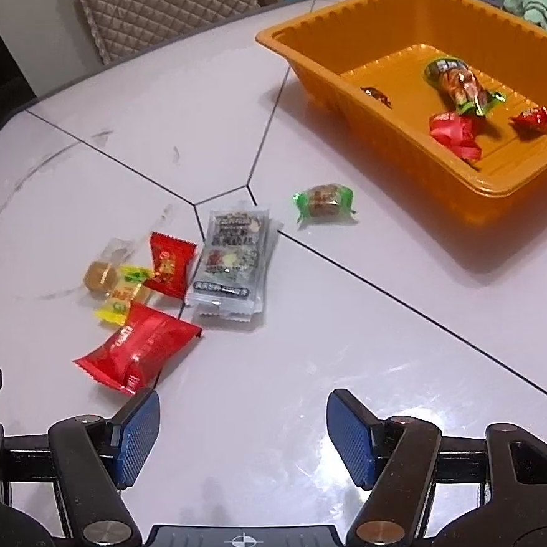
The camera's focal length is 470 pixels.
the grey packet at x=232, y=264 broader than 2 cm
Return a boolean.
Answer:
true
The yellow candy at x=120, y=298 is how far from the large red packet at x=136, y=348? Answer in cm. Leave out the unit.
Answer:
5.9
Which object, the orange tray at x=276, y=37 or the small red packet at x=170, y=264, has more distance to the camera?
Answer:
orange tray
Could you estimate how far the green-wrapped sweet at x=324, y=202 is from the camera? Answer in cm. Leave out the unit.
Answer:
31.0
